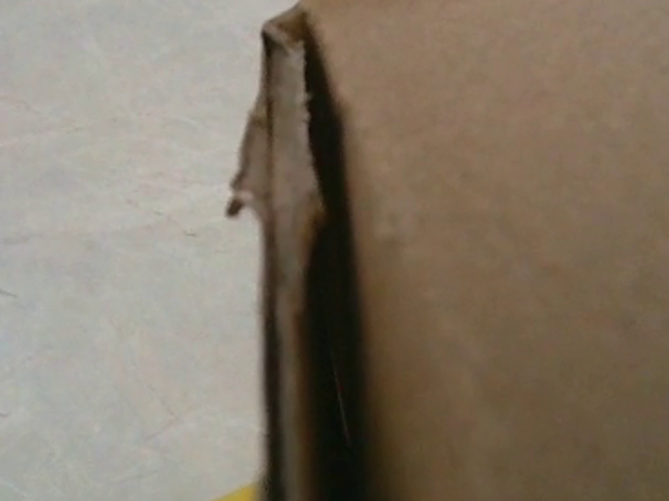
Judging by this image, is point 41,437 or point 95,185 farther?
point 95,185

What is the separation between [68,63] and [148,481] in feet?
0.729

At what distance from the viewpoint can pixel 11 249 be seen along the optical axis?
10.17 inches

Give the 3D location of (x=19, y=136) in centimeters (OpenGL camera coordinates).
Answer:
(-13.2, 4.8, -30.4)

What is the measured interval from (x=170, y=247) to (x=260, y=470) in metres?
0.092

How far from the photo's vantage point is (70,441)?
20.4cm

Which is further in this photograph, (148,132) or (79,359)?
(148,132)

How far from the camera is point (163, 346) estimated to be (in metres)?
0.222

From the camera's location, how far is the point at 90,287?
0.793ft

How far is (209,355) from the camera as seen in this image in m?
0.218

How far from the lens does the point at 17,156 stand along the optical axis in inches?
11.61

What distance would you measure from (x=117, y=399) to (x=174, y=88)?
154mm

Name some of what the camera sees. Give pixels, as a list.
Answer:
- upright cardboard wall (611, 335)

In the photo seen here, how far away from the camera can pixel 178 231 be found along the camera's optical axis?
0.255m

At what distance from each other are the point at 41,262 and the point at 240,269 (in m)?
0.072

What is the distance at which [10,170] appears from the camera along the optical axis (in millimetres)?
289

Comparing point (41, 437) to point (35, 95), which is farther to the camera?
point (35, 95)

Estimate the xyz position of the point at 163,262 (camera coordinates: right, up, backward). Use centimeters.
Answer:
(-5.8, -0.4, -24.6)
